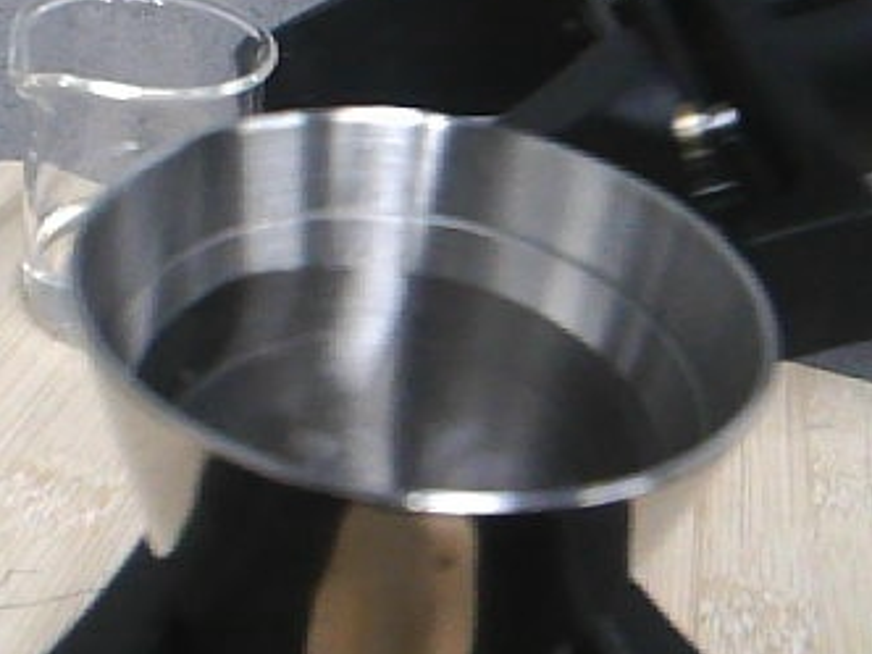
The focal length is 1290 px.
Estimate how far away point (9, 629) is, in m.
0.193
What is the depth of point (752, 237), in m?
0.180
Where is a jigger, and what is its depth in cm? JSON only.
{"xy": [400, 342], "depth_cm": 11.3}
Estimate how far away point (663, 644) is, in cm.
9.2
